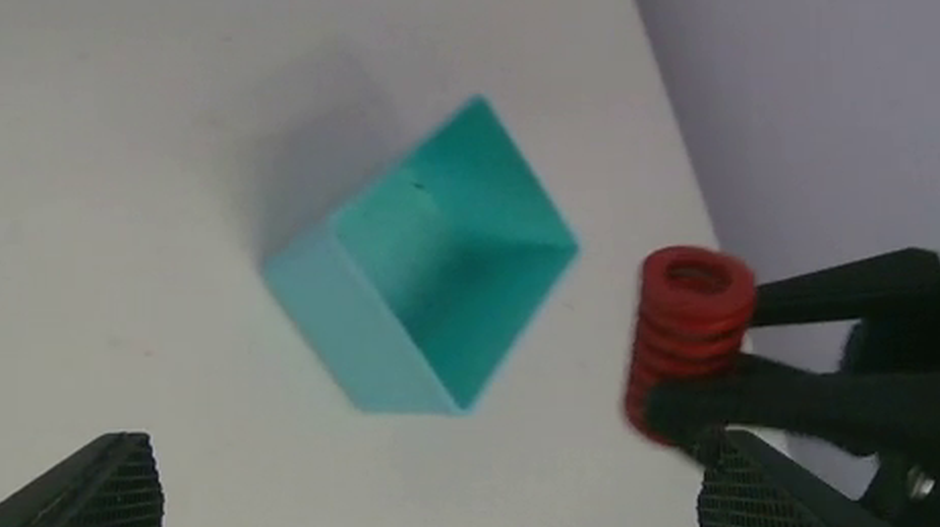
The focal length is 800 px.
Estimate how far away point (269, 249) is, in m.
0.391
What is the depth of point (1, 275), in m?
0.304
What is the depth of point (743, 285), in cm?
20.0
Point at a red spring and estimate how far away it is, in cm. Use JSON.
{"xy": [696, 291], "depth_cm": 21.2}
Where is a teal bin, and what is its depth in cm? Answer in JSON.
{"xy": [412, 291], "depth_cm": 44.6}
